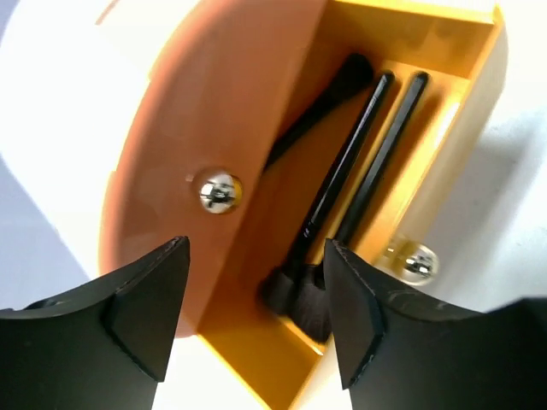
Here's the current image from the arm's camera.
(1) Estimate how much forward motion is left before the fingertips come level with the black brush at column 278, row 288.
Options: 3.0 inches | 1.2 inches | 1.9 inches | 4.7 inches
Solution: 1.2 inches
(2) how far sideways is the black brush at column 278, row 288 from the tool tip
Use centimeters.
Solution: 1.3 centimeters right.
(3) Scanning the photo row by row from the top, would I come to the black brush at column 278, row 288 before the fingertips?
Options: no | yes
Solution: no
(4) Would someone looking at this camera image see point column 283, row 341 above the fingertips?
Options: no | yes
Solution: no
